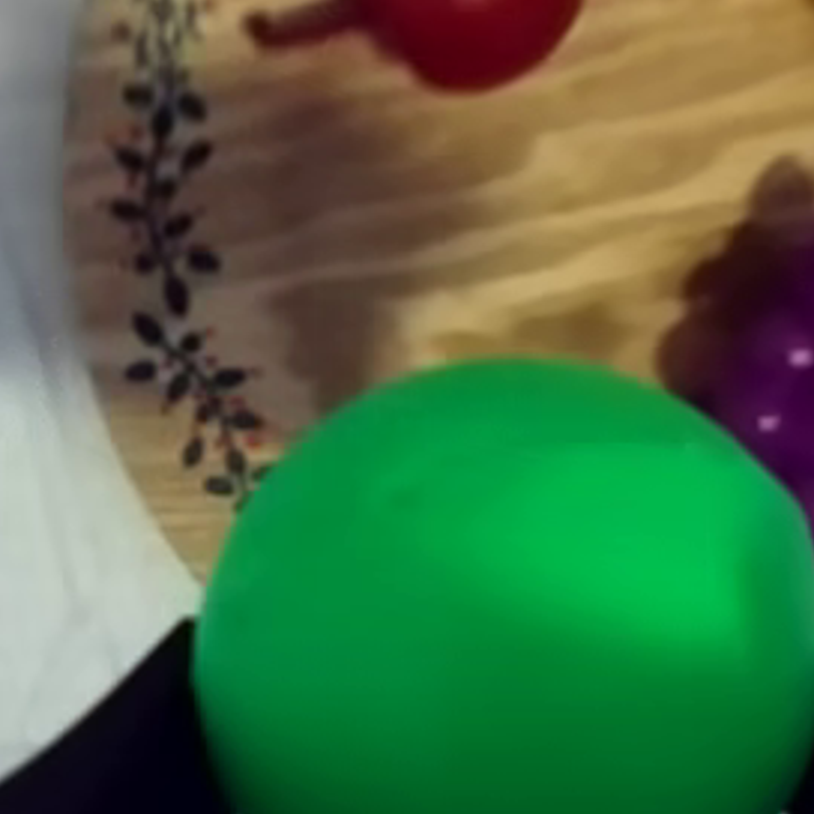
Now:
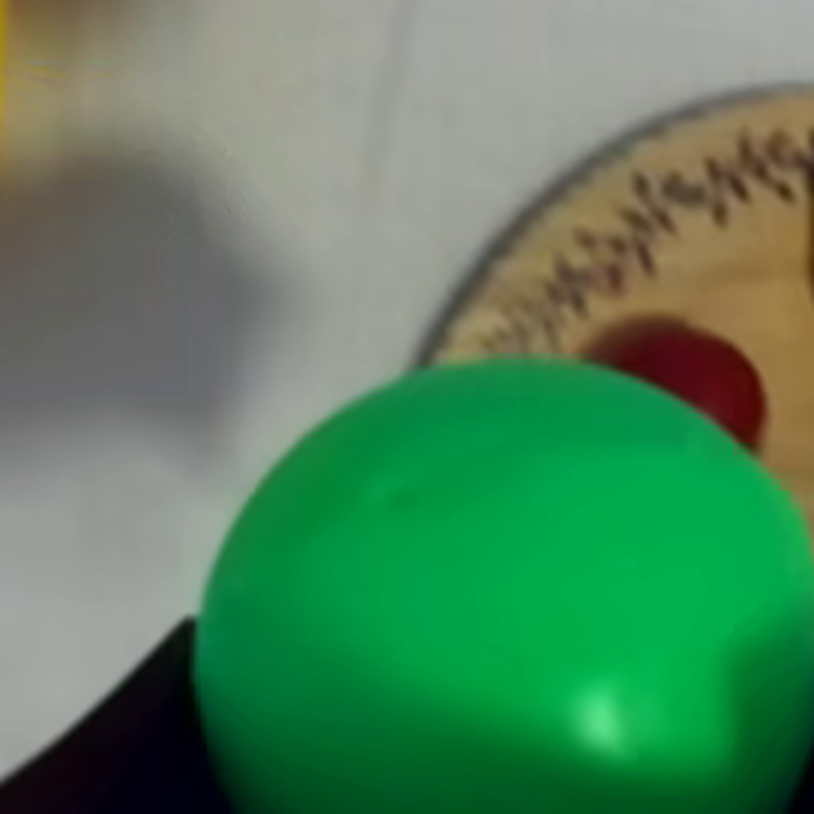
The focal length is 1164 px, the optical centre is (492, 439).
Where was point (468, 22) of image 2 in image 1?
out of view
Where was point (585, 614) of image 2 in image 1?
moved
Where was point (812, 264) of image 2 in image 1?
out of view
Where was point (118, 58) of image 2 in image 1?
out of view
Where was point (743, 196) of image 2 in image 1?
out of view
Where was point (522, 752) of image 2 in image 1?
moved
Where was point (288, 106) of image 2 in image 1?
out of view
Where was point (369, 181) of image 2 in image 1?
out of view
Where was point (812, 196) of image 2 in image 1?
out of view
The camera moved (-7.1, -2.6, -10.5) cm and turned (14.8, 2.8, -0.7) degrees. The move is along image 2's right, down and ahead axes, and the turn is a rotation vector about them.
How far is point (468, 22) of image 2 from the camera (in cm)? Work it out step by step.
In image 1: out of view, so can't triangulate
Depth: about 34.9 cm
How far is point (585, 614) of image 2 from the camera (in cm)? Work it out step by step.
In image 1: it moved, so can't triangulate
Depth: about 10.2 cm
